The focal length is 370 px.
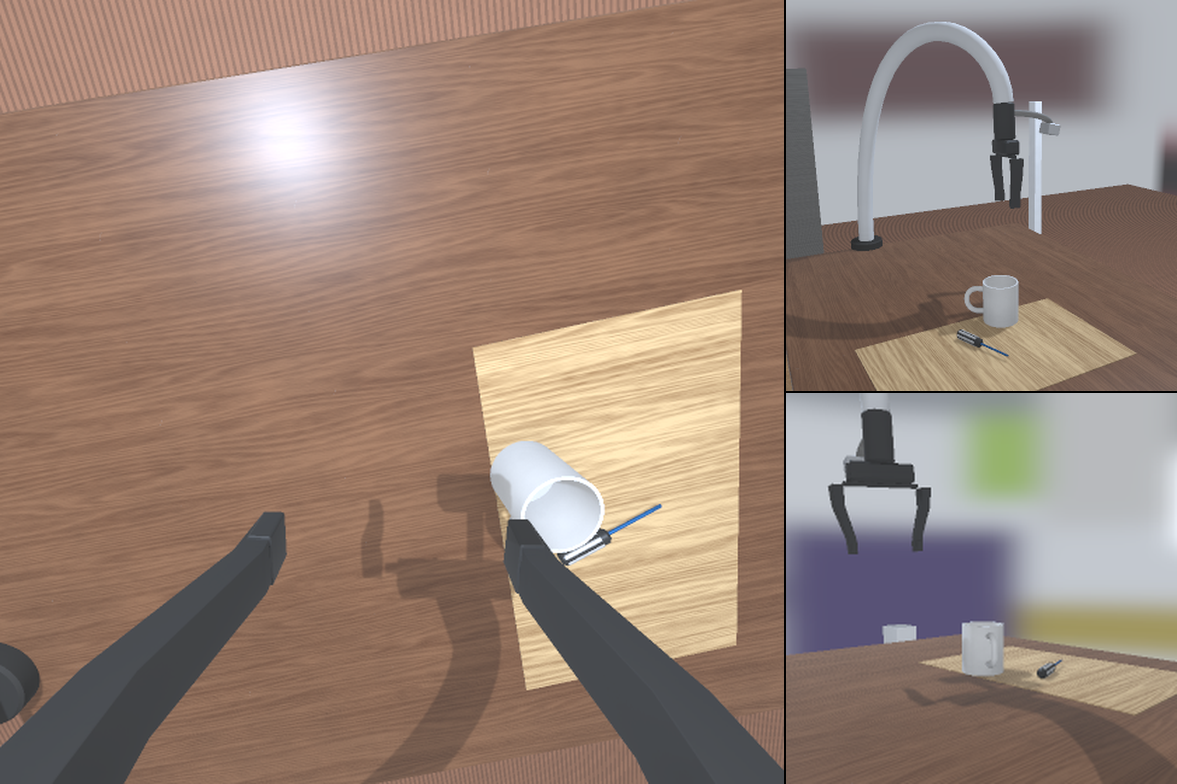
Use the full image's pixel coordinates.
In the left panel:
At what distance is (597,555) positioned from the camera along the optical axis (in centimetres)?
40.3

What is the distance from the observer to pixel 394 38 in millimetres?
1084

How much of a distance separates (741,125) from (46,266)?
59.8 centimetres

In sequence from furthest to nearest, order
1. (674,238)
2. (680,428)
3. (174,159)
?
(680,428) > (674,238) > (174,159)

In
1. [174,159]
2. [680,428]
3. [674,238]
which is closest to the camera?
[174,159]

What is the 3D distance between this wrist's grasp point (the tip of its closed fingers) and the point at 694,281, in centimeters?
36.9

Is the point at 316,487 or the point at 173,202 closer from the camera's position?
the point at 173,202

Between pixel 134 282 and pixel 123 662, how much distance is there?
317 mm

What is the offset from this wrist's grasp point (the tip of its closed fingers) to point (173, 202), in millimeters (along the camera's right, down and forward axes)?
(-182, -221, 142)

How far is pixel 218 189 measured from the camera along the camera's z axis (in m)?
0.305

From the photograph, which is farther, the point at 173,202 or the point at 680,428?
the point at 680,428

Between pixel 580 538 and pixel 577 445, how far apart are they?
9.7 centimetres

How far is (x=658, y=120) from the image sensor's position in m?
0.310

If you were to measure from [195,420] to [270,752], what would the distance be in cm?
41.9

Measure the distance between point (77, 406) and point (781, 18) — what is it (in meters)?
0.678

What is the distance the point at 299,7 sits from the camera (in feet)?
3.463

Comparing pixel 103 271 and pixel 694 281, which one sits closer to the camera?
pixel 103 271

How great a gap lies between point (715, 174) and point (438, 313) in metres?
0.265

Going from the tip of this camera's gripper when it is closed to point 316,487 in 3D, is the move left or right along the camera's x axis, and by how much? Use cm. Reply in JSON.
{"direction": "left", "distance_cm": 7.7}

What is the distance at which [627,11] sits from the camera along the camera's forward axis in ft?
0.956

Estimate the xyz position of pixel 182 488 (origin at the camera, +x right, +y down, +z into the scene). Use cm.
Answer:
(-20.5, 9.5, 36.3)

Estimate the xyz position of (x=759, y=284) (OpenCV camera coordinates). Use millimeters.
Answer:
(342, -100, 346)

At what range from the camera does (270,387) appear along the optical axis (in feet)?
1.131

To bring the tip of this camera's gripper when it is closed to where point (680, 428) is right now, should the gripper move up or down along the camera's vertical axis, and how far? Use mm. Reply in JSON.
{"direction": "up", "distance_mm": 27}

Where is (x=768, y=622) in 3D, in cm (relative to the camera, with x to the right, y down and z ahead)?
(44.3, 27.2, 43.8)

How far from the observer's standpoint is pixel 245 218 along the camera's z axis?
311mm

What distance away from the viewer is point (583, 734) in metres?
0.464
